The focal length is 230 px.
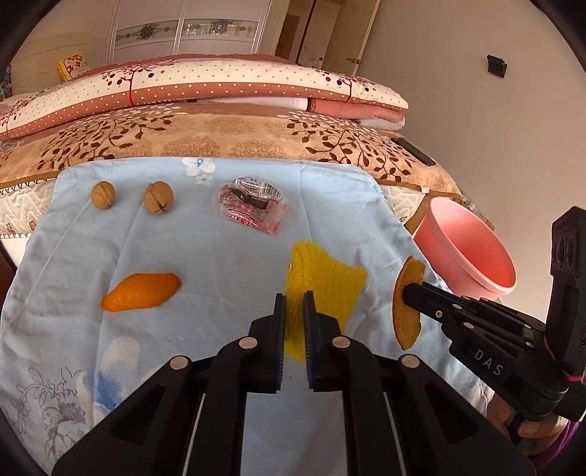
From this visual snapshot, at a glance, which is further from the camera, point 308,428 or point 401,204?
point 401,204

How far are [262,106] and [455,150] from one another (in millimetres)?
1381

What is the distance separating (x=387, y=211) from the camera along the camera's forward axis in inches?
12.24

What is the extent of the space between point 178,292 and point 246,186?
0.451ft

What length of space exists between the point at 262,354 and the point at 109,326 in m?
0.143

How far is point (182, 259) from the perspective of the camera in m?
0.186

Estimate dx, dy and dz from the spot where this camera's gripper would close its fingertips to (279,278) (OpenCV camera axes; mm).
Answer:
(-12, -2, 70)

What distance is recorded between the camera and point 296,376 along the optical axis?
0.140 metres

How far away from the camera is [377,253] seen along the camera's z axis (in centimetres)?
25.6

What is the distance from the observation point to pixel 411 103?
1.454m

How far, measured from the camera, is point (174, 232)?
8.04 inches

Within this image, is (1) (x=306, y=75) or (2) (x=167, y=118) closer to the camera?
(2) (x=167, y=118)

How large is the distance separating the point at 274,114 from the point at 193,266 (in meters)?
0.449

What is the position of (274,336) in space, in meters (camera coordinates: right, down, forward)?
(-0.007, 0.036, 0.079)

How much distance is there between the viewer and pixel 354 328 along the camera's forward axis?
0.584 feet

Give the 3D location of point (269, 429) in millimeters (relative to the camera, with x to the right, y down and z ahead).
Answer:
(-16, 121, 107)

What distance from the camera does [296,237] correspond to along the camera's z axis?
243mm

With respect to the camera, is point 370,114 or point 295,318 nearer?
point 295,318

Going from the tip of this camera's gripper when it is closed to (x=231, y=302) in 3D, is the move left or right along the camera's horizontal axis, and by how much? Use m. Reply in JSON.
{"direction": "left", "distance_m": 0.050}

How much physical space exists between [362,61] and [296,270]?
2.825 metres

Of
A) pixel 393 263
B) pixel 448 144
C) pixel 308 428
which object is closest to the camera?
pixel 308 428

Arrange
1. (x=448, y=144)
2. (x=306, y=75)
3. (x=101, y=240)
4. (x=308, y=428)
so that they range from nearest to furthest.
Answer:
(x=308, y=428)
(x=101, y=240)
(x=306, y=75)
(x=448, y=144)

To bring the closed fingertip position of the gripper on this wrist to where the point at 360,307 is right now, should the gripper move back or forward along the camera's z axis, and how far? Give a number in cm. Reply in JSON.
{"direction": "forward", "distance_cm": 6.5}

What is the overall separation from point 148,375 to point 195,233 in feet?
0.466

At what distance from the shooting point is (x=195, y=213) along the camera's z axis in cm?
23.0

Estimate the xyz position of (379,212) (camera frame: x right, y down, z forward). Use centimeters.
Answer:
(12.4, -4.2, 30.9)

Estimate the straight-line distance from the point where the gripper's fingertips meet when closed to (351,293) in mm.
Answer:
39
